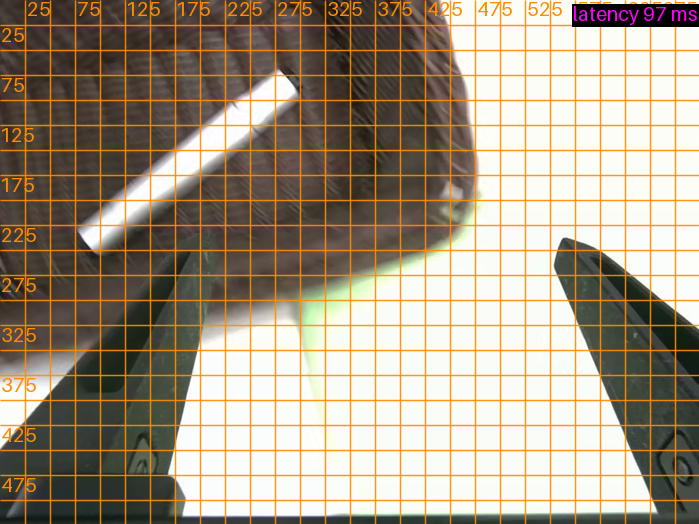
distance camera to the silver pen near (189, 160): 27.5 centimetres
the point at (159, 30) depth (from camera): 27.6 centimetres
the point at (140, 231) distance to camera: 28.1 centimetres
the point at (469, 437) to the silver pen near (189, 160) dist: 22.6 centimetres
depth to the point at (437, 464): 26.2 centimetres
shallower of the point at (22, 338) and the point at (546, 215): the point at (22, 338)
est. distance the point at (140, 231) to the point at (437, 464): 21.9 centimetres
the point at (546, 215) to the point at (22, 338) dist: 26.6 centimetres
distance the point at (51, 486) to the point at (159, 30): 28.3 centimetres
